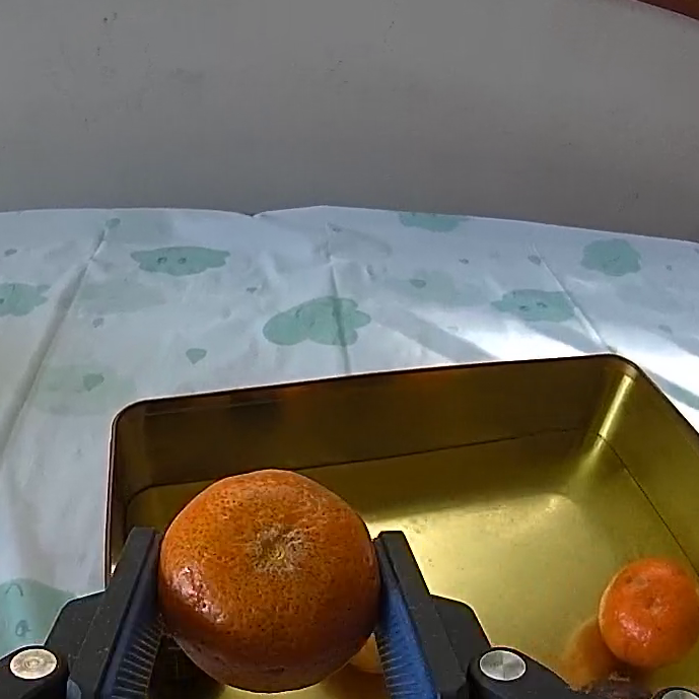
### Could you tell me the width of the dimpled tangerine @ (267, 579)? In centimetres, please.
3.7 cm

### Say the depth of the dimpled tangerine @ (267, 579). In centimetres, please.
9.6 cm

